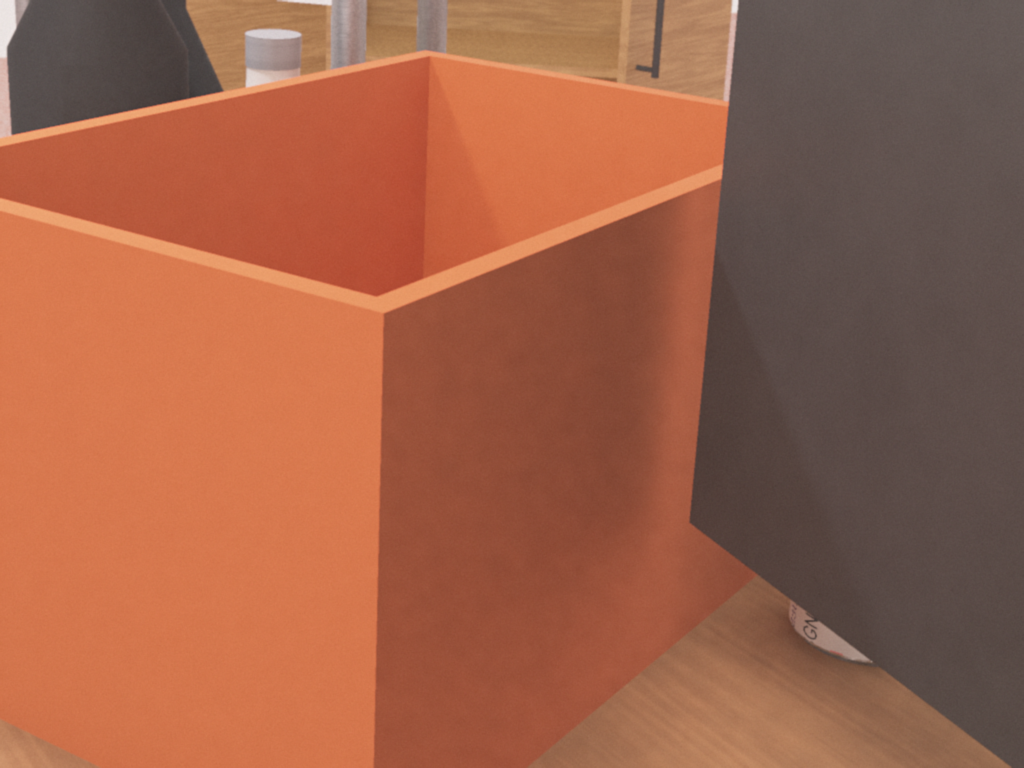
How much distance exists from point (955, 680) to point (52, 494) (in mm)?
336

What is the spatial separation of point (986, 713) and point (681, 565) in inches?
8.74

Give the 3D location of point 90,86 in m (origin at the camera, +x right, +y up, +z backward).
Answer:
(-0.201, 0.142, -0.815)

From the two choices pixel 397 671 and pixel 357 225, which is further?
pixel 357 225

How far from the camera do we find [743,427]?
681mm

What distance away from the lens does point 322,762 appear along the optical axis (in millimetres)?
604

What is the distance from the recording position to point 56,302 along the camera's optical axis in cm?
61.5

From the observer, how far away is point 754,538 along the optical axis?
68.4cm

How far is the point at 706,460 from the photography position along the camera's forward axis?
0.709 m

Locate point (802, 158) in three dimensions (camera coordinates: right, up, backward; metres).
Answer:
(0.106, 0.082, -0.625)

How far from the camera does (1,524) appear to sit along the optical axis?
669 millimetres

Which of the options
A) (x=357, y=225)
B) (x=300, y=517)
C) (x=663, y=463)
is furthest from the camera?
(x=357, y=225)

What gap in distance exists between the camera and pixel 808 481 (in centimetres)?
64.6

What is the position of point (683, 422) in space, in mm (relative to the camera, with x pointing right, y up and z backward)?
(74, -17, -741)

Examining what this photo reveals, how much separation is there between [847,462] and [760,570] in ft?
0.258

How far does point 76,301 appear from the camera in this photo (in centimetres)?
60.9

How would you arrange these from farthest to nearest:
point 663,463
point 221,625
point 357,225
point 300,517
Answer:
point 357,225, point 663,463, point 221,625, point 300,517

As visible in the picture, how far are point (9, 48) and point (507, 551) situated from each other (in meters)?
0.386

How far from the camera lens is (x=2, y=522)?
668mm

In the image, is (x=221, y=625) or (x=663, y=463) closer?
(x=221, y=625)

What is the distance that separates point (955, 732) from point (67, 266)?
0.415 m

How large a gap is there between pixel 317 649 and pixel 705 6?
2.076 m

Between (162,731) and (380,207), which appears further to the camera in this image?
(380,207)
